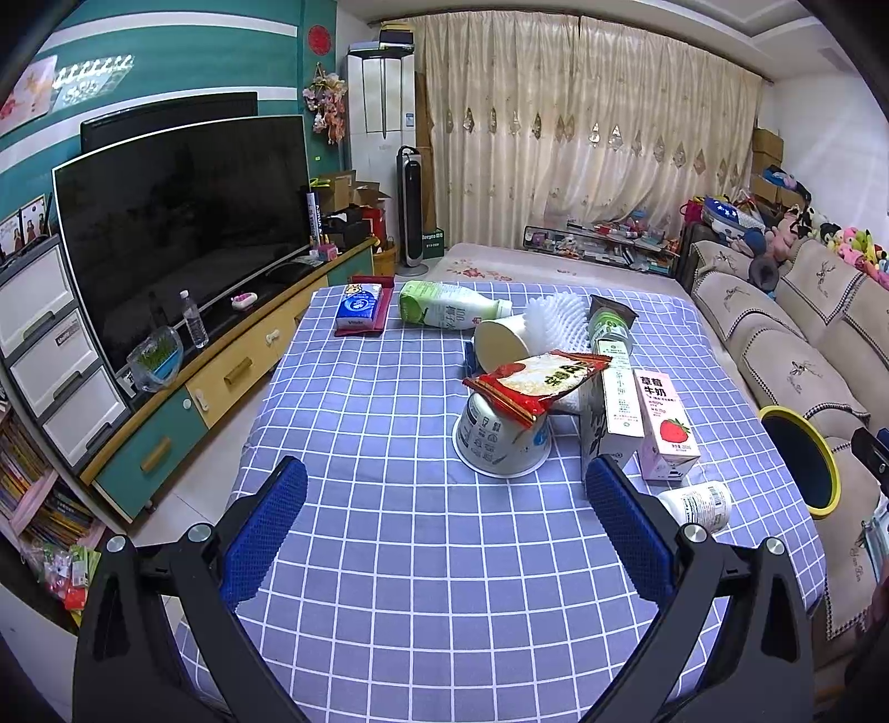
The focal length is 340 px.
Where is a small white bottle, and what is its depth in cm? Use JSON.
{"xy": [700, 504], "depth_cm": 18.9}
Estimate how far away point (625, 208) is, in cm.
234.4
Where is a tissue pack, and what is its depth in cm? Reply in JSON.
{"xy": [359, 306], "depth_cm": 45.7}
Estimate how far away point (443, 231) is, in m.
2.747
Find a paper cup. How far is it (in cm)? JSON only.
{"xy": [500, 345], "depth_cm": 35.7}
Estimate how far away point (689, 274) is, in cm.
191.8
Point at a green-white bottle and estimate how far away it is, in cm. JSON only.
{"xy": [445, 306], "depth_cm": 43.7}
